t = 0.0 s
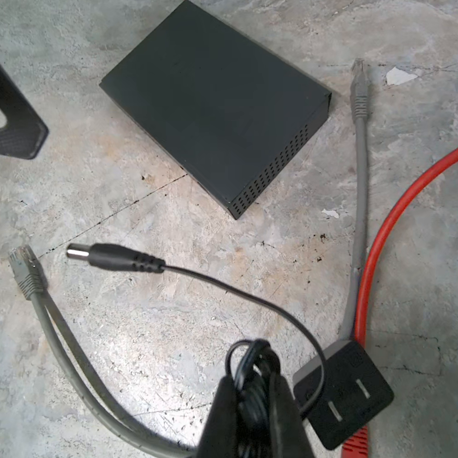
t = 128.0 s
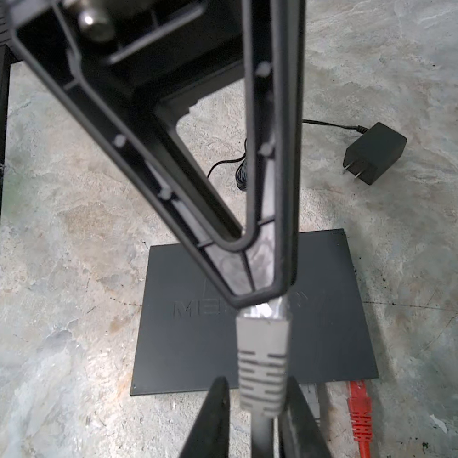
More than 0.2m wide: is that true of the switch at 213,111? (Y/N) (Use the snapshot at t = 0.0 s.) N
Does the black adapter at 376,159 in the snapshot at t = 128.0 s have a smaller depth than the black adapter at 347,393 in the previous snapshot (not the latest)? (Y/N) N
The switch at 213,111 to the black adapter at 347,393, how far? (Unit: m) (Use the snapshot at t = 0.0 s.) 0.181m
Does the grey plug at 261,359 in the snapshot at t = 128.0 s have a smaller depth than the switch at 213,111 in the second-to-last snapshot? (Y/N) Y
